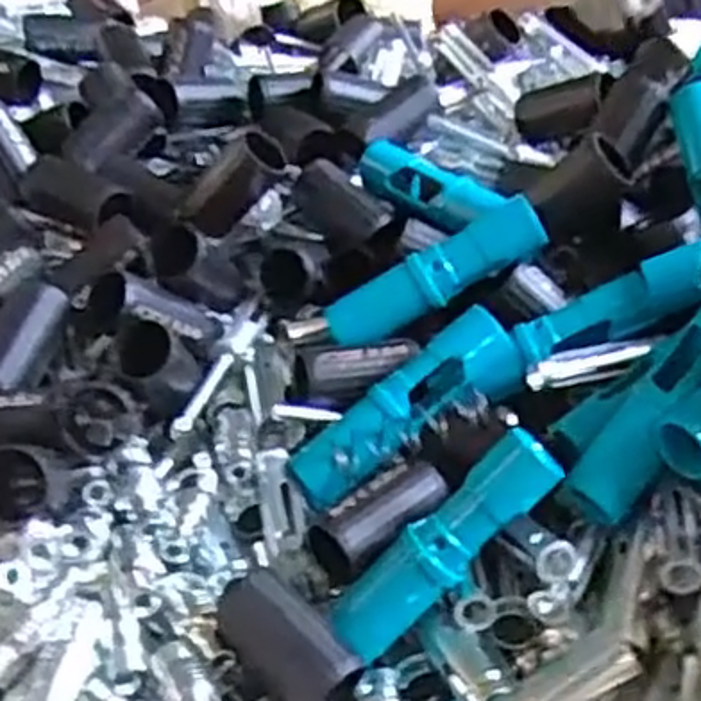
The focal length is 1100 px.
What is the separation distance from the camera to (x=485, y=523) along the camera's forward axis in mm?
453

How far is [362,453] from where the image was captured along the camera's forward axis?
1.674 feet

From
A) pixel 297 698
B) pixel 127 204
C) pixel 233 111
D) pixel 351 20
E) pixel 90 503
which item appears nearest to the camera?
pixel 297 698

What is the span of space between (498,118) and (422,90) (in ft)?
0.231

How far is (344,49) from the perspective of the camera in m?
0.819

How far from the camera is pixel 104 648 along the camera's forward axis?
458mm

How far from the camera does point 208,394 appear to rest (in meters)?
0.585

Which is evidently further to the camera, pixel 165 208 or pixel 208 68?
pixel 208 68

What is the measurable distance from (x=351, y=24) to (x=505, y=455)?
0.491m

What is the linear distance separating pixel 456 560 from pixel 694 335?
0.489ft

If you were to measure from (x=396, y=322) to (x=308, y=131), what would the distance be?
0.198 meters

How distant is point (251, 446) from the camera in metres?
0.554

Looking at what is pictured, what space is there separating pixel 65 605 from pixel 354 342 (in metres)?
0.195

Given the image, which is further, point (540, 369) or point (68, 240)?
point (68, 240)

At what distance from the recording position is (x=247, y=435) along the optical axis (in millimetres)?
559

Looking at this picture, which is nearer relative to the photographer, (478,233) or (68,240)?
(478,233)

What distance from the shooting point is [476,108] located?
0.737m

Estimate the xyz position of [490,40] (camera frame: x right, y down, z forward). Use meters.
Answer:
(0.096, -0.211, 0.755)

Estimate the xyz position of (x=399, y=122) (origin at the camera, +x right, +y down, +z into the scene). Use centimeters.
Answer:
(3.0, -13.7, 67.0)

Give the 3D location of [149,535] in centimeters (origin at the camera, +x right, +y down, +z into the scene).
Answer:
(-9.1, 8.4, 49.9)

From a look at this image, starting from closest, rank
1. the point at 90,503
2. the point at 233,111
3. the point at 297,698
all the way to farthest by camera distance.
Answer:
the point at 297,698 < the point at 90,503 < the point at 233,111

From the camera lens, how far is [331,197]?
2.116 feet

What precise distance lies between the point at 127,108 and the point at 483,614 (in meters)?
0.394
